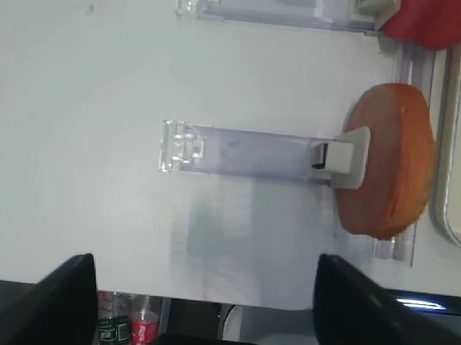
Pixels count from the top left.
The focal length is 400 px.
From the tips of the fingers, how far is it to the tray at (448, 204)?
25.0 centimetres
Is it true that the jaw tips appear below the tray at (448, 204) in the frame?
yes
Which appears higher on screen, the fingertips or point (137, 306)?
the fingertips
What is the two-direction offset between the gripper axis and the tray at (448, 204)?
right by 18.0 centimetres, down by 5.6 centimetres
